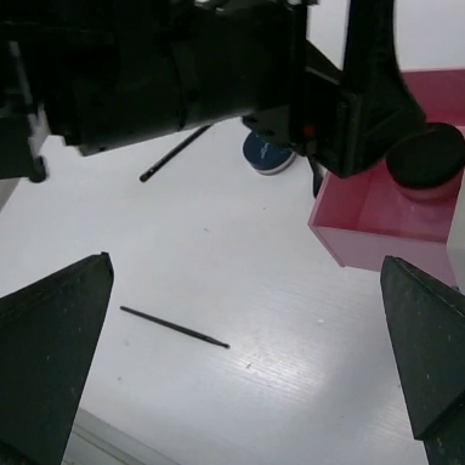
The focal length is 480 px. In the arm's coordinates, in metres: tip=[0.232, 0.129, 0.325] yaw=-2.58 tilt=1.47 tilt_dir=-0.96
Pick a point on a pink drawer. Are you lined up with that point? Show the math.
Pink drawer: pixel (363, 237)
Going straight down, the gripper lands at: (423, 422)
Error right in the picture ≈ 0.002 m
Error up in the picture ≈ 0.098 m
Picture right, in the arm's axes = (cos(yaw), sin(yaw)) = (cos(-2.58), sin(-2.58)) = (-0.846, -0.533)
Picture up, in the arm's axes = (-sin(yaw), cos(yaw)) = (0.533, -0.846)
Move = error right · picture right + error up · picture up = 0.002 · (-0.846, -0.533) + 0.098 · (0.533, -0.846) = (0.051, -0.084) m
Goal = tip + move = (0.232, 0.129) + (0.051, -0.084) = (0.283, 0.045) m
Length of the move = √(0.051² + (-0.084)²) = 0.098 m
Lined up (within 0.02 m)? 0.098 ≥ 0.02, so no
